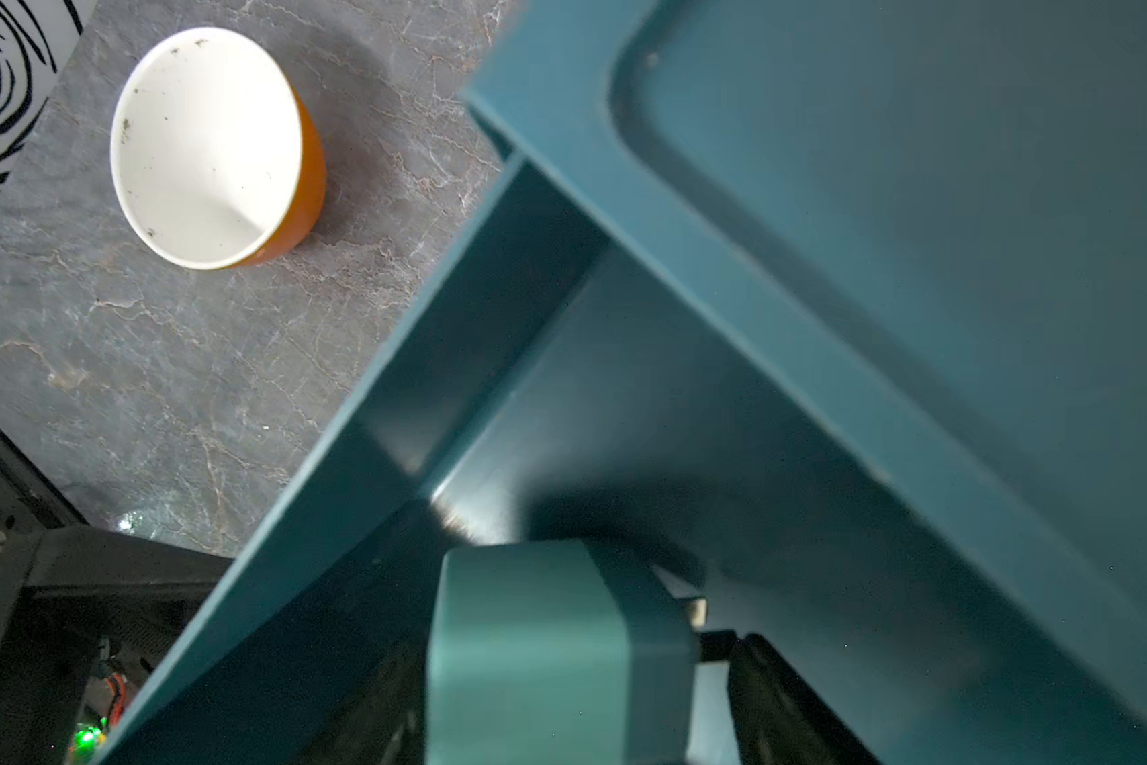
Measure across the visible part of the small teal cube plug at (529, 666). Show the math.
Real size ~ 4.3 cm
Edges: (426, 673), (700, 655)
Size in pixels = sqrt((700 - 426)**2 + (673 - 655)**2) = 275 px
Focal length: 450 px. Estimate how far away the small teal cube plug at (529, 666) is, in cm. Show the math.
Distance from the camera = focal length * real size / size in pixels = 450 * 4.3 / 275 = 7.0 cm
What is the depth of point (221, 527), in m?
0.31
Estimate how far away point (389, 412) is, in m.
0.07
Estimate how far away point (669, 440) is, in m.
0.11
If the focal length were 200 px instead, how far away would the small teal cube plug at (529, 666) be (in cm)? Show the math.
Distance from the camera = focal length * real size / size in pixels = 200 * 4.3 / 275 = 3.1 cm
